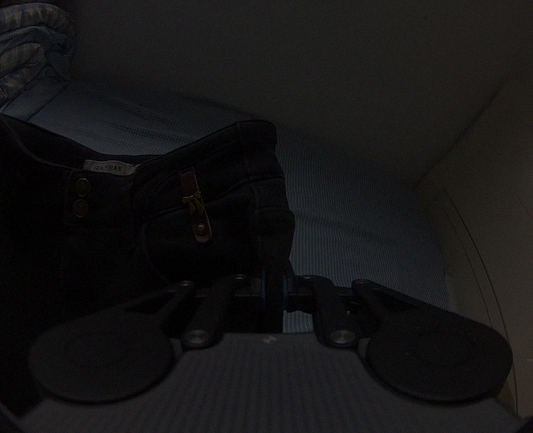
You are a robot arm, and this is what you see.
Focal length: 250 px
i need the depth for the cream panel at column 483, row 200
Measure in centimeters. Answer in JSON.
{"estimate_cm": 60.3}
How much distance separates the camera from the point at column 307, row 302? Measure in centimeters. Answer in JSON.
{"estimate_cm": 10.1}
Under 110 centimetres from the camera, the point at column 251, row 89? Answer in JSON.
{"estimate": true}
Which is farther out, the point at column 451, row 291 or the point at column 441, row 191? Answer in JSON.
{"estimate": "point at column 441, row 191"}
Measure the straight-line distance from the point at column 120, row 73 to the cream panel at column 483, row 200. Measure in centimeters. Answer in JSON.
{"estimate_cm": 127.5}
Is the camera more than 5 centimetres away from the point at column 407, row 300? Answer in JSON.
{"estimate": true}
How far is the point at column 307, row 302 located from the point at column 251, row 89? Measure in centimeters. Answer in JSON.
{"estimate_cm": 71.7}
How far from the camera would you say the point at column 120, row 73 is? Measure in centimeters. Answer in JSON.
{"estimate_cm": 59.1}
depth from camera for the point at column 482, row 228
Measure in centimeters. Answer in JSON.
{"estimate_cm": 58.6}
